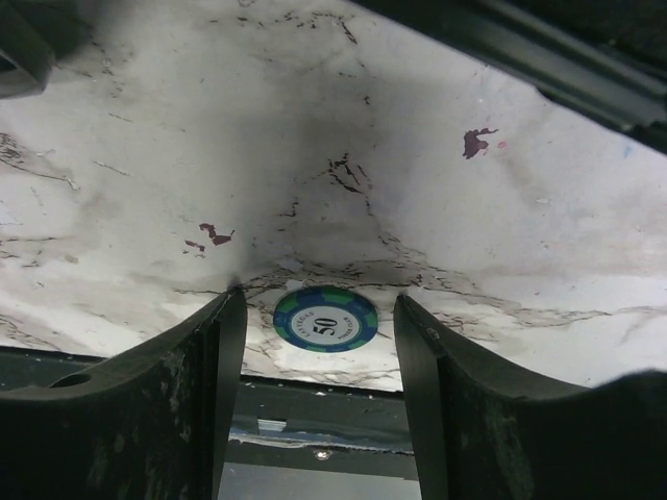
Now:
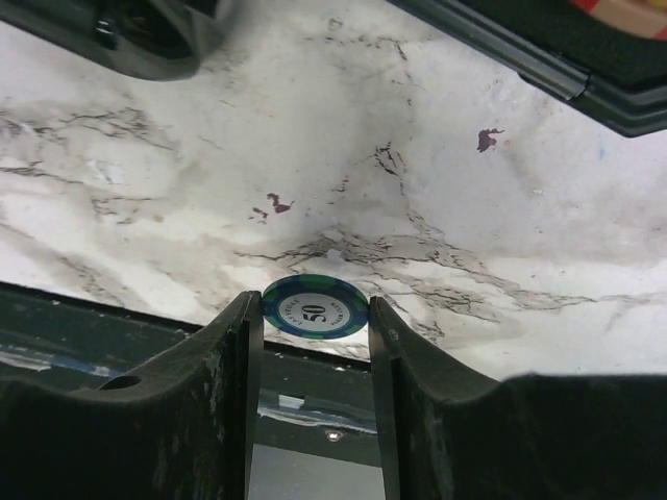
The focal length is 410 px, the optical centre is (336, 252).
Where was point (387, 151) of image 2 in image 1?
[344, 165]
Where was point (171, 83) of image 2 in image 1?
[36, 95]
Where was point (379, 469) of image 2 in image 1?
[376, 476]
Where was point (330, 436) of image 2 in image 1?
[319, 455]
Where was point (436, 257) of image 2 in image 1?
[418, 281]
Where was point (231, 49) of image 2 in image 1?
[108, 43]
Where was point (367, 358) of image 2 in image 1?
[349, 383]
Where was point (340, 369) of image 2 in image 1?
[320, 393]
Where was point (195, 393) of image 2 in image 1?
on the gripper
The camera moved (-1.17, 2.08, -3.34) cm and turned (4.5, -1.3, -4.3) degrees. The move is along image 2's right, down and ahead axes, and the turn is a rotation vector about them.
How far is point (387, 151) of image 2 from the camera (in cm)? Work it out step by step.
In image 1: (344, 165)
Lens distortion: small
Corrected for the turn = (344, 165) rotated by (-4.5, 1.3, 4.3) degrees = (358, 199)
Parallax in y = 199 - 151 = 48 px
Pixels from centre = 199 - 252 = -53 px
Depth = (focal length · move down - pixels from centre · move ahead) / parallax = (410 · 2.08 - (-53) · (-3.34)) / 48 = (852.8 - 177.02) / 48 = 675.78 / 48 = 14.1 cm
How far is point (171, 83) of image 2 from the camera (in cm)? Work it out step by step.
In image 1: (36, 95)
Lens distortion: small
Corrected for the turn = (36, 95) rotated by (-4.5, 1.3, 4.3) degrees = (69, 112)
Parallax in x = 69 - 171 = -102 px
Pixels from centre = 69 - 336 = -267 px
Depth = (focal length · move right - pixels from centre · move ahead) / parallax = (410 · (-1.17) - (-267) · (-3.34)) / (-102) = (-479.7 - 891.78) / (-102) = -1371.48 / (-102) = 13.4 cm
